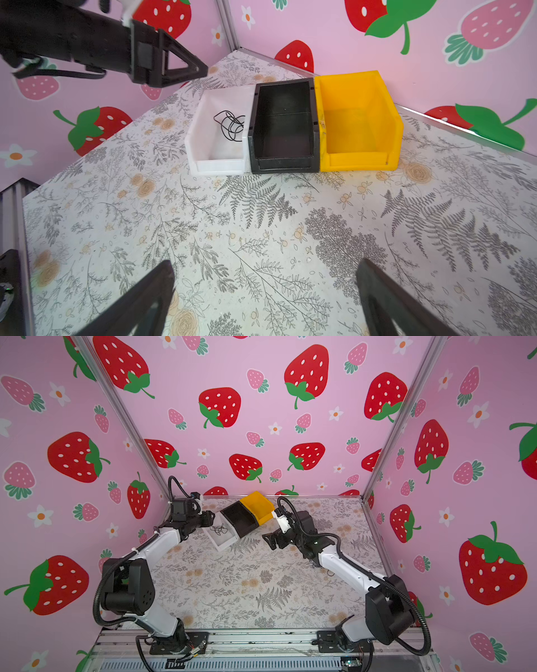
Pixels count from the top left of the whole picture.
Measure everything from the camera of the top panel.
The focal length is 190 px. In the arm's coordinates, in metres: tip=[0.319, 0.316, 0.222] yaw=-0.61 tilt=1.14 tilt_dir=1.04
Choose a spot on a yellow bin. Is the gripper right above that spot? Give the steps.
Yellow bin: pixel (357, 166)
Spot straight below the gripper: (287, 302)
Error right in the picture ≈ 0.132 m
Error up in the picture ≈ 0.169 m
Picture right, in the arm's axes = (cos(yaw), sin(yaw)) = (cos(-0.61), sin(-0.61)) = (0.820, -0.573)
Picture up, in the arm's axes = (-sin(yaw), cos(yaw)) = (0.573, 0.820)
Move = error right * picture right + error up * picture up = 0.132 * (0.820, -0.573) + 0.169 * (0.573, 0.820) = (0.205, 0.063) m
New position = tip + move = (0.319, 0.316) + (0.205, 0.063) = (0.524, 0.379) m
Length of the move = sqrt(0.205^2 + 0.063^2) = 0.214 m
Lined up (within 0.02 m)? 0.214 >= 0.02, so no
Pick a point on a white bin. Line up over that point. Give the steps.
White bin: pixel (218, 167)
Spot straight below the gripper: (287, 302)
Error right in the picture ≈ -0.111 m
Error up in the picture ≈ 0.194 m
Picture right, in the arm's axes = (cos(yaw), sin(yaw)) = (cos(-0.61), sin(-0.61)) = (0.820, -0.573)
Picture up, in the arm's axes = (-sin(yaw), cos(yaw)) = (0.573, 0.820)
Move = error right * picture right + error up * picture up = -0.111 * (0.820, -0.573) + 0.194 * (0.573, 0.820) = (0.020, 0.223) m
New position = tip + move = (0.319, 0.316) + (0.020, 0.223) = (0.339, 0.539) m
Length of the move = sqrt(0.020^2 + 0.223^2) = 0.224 m
Lined up to begin with (within 0.02 m)? 0.224 >= 0.02, so no
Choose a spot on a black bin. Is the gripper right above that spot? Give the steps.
Black bin: pixel (283, 167)
Spot straight below the gripper: (287, 302)
Error right in the picture ≈ 0.010 m (as if seen from straight overhead; perspective puts the point's pixel left of the landing spot)
Error up in the picture ≈ 0.183 m
Picture right, in the arm's axes = (cos(yaw), sin(yaw)) = (cos(-0.61), sin(-0.61)) = (0.820, -0.573)
Picture up, in the arm's axes = (-sin(yaw), cos(yaw)) = (0.573, 0.820)
Move = error right * picture right + error up * picture up = 0.010 * (0.820, -0.573) + 0.183 * (0.573, 0.820) = (0.113, 0.144) m
New position = tip + move = (0.319, 0.316) + (0.113, 0.144) = (0.432, 0.460) m
Length of the move = sqrt(0.113^2 + 0.144^2) = 0.183 m
Lined up (within 0.02 m)? 0.183 >= 0.02, so no
